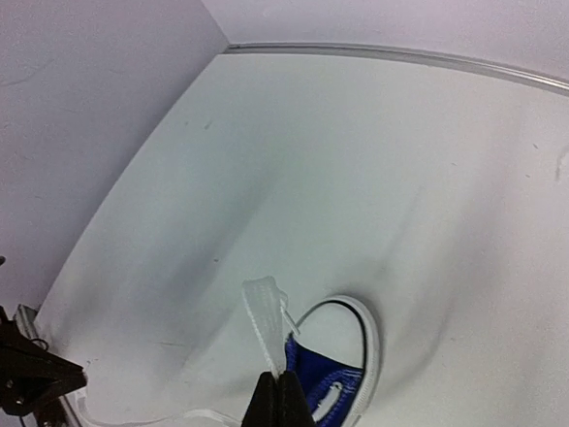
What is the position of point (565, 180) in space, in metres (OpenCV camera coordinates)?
(0.292, -0.034, 0.261)

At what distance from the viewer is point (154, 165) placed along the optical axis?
0.567 metres

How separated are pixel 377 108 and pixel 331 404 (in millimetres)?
350

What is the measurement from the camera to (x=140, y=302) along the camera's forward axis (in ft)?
1.388

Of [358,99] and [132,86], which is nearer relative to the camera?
[358,99]

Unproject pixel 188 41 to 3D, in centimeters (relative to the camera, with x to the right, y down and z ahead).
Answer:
(-21.2, -38.2, 65.4)

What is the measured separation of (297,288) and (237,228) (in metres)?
0.118

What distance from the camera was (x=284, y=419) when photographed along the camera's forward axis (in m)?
0.068

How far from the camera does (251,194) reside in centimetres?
43.0

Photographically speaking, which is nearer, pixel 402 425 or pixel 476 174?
pixel 402 425

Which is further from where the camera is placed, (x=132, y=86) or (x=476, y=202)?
(x=132, y=86)

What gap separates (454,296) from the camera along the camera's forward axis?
0.884 feet

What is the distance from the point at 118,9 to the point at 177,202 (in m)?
0.408

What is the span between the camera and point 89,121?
0.543m

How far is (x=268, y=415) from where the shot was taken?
6.9cm

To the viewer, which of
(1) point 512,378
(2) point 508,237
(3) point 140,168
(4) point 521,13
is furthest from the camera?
(3) point 140,168

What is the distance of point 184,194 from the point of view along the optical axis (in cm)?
48.8

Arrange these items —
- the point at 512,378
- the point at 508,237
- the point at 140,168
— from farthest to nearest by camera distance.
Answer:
the point at 140,168 > the point at 508,237 > the point at 512,378

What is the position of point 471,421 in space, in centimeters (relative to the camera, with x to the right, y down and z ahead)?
(15.5, 17.2, 21.0)

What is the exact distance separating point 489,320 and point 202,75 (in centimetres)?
67.7

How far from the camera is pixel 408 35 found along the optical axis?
1.464 feet

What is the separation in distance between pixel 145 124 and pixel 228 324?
47.9cm

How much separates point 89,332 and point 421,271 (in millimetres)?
475
